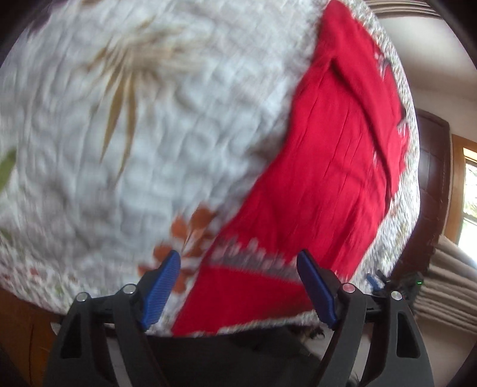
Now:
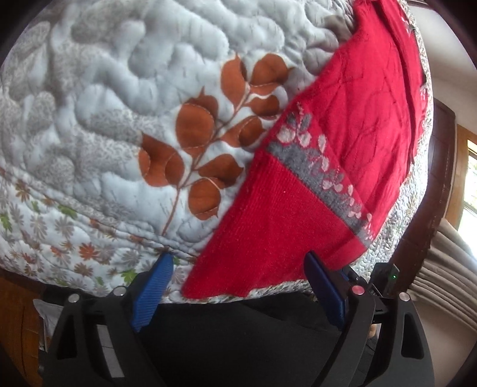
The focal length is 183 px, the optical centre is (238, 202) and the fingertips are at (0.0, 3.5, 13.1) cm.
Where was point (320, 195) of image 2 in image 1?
[261, 273]
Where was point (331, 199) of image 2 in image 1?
[274, 272]
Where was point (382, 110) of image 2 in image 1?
[325, 195]
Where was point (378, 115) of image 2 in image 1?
[318, 203]
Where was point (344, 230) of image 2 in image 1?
[295, 286]
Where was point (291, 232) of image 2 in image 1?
[243, 295]
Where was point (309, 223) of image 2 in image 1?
[257, 288]
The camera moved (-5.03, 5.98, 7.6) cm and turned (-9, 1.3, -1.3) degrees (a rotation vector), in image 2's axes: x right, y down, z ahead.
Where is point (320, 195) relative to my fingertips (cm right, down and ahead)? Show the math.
Same point in image 1: (261, 273)
Lens distortion: too large to triangulate
Depth by eye ≈ 14.9 cm
Right of the camera ≈ 7.2 cm
Down from the camera ≈ -0.6 cm
From the fingertips = (right, down, depth) − fingertips = (7.2, -0.6, 14.9) − (0.0, 3.5, 13.1) = (7.2, -4.1, 1.8) cm
Would closing now pinch that exact spot? no
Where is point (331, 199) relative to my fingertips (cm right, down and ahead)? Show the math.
Same point in image 1: (274, 272)
Lens distortion: too large to triangulate
Depth by eye ≈ 16.1 cm
Right of the camera ≈ 9.0 cm
Down from the camera ≈ -0.3 cm
From the fingertips = (right, down, depth) − fingertips = (9.0, -0.3, 16.1) − (0.0, 3.5, 13.1) = (9.0, -3.8, 3.0) cm
Would closing now pinch that exact spot? no
